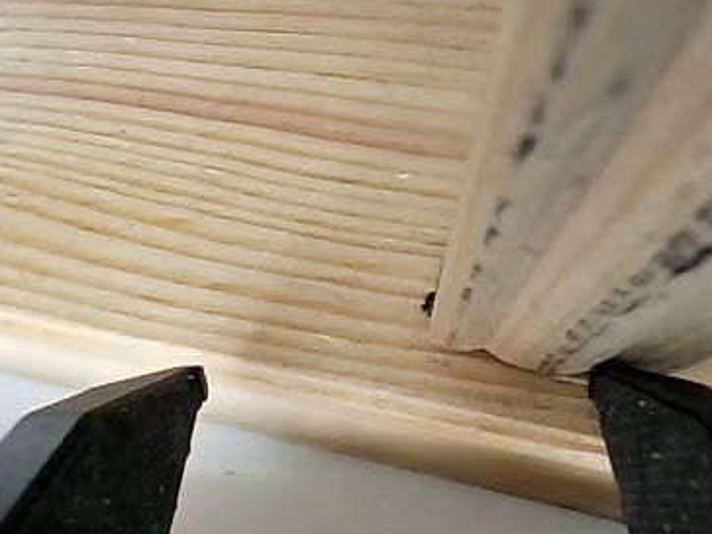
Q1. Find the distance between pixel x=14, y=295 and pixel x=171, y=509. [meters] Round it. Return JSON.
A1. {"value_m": 0.07}

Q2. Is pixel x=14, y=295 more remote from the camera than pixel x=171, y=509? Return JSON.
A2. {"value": true}

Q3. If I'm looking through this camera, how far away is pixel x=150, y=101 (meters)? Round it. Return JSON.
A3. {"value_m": 0.16}

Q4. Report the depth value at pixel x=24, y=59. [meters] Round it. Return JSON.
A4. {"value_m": 0.17}

